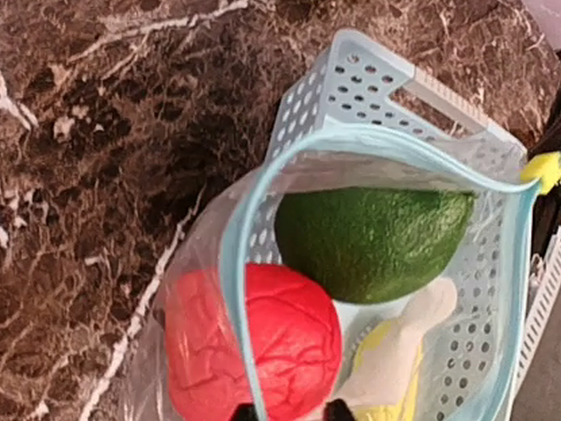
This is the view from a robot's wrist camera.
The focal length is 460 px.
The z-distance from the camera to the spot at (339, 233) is 166 mm.
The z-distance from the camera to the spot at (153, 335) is 267 mm.
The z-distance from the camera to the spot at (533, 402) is 430 mm.
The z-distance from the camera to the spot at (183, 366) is 143 mm.
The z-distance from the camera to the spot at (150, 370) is 262 mm.
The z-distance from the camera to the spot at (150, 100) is 289 mm.
